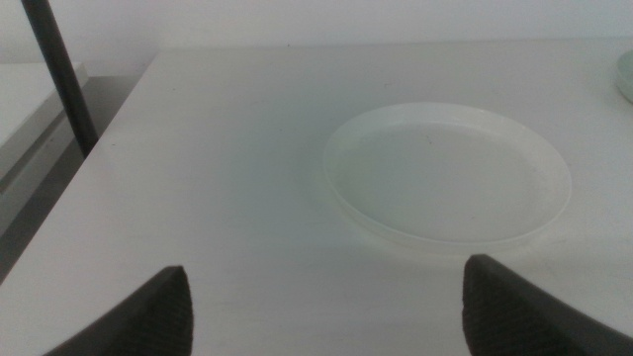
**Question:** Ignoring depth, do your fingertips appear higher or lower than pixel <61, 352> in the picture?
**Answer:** Higher.

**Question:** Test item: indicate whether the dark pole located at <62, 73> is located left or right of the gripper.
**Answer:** Left.

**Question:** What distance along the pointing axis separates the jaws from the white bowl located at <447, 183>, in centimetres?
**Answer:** 23.6 centimetres.

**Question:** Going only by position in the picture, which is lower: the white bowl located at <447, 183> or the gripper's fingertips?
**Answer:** The gripper's fingertips.

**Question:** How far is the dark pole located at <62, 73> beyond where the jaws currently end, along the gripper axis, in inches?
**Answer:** 11.4 inches.

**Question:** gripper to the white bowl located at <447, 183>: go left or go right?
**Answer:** Right.

